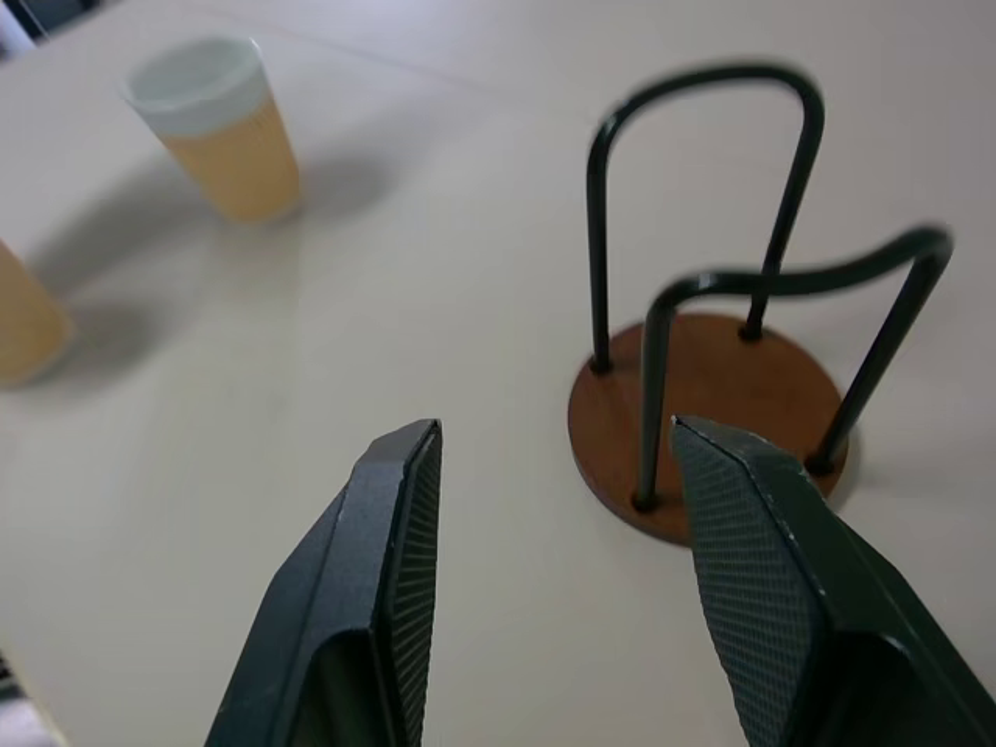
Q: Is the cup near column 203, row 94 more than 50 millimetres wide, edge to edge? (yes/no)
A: yes
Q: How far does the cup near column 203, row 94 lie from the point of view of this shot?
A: roughly 306 millimetres
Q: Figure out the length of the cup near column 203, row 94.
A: roughly 102 millimetres
